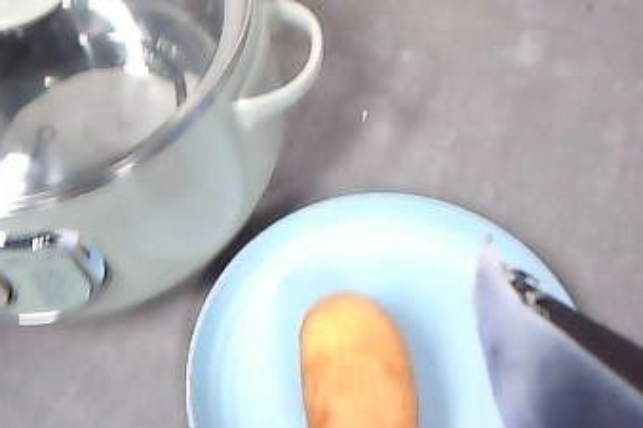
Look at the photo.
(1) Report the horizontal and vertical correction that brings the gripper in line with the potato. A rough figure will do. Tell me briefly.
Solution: 58 mm right and 182 mm down in the gripper frame.
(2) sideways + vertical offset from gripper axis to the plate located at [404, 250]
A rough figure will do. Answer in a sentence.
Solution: In gripper coordinates, pointing the fingers straight at the plate located at [404, 250] calls for a shift of 96 mm right and 168 mm down.
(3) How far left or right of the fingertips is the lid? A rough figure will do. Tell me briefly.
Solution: 96 mm left to line up with the lid.
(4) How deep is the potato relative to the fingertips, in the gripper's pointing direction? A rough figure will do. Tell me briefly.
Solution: Estimated 203 mm.
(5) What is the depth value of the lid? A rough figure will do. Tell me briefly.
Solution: Looks like 409 mm.
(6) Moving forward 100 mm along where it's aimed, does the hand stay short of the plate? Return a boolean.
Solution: True
